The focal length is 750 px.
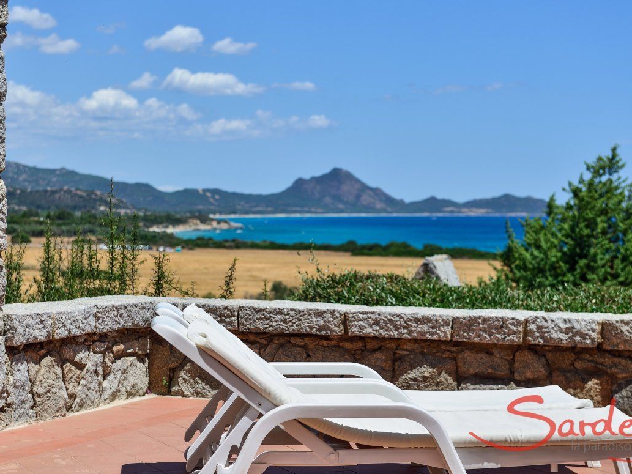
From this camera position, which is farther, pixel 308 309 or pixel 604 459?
pixel 308 309

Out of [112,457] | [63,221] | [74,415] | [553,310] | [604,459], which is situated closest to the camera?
[604,459]

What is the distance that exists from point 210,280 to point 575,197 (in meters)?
12.9

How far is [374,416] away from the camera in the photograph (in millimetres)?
3356

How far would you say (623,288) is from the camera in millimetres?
8154

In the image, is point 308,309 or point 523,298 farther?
point 523,298

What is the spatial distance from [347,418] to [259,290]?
18581 mm

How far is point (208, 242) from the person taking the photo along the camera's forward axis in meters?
46.8

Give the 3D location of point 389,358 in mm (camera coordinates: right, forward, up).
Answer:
(570, 5794, -945)

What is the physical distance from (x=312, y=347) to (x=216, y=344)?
260 centimetres

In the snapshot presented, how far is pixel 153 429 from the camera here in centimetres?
509

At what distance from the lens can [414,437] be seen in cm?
347

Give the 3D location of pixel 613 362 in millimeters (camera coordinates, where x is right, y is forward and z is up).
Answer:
(2207, 5543, -929)

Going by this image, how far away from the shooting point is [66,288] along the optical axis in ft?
23.0

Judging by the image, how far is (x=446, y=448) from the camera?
3386 millimetres

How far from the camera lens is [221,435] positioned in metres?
3.99

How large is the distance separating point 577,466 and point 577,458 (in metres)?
1.04

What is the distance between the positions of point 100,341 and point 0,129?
174 centimetres

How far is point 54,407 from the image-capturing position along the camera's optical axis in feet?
17.4

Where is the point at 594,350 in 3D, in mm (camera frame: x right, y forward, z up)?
(2071, 5565, -842)

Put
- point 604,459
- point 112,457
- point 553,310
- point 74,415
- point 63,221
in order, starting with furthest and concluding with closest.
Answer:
point 63,221 > point 553,310 > point 74,415 > point 112,457 > point 604,459

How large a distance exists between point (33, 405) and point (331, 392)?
251 cm

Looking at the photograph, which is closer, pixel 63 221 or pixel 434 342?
pixel 434 342
